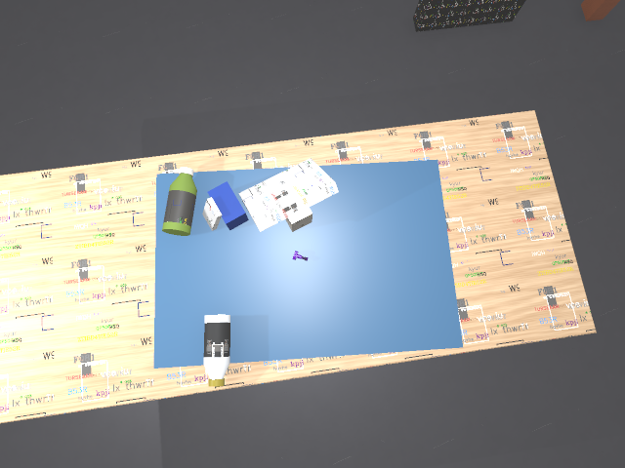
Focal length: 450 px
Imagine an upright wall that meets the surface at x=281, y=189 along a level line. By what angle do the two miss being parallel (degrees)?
approx. 48 degrees

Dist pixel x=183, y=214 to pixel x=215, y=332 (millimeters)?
approx. 249 millimetres

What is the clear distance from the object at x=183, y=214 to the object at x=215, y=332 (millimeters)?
approx. 172 millimetres

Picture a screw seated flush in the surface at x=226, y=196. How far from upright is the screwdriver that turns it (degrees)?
approx. 0 degrees

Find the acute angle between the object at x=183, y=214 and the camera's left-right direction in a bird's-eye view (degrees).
approx. 85 degrees

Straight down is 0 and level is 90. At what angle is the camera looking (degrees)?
approx. 13 degrees

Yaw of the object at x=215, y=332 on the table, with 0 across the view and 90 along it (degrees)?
approx. 88 degrees

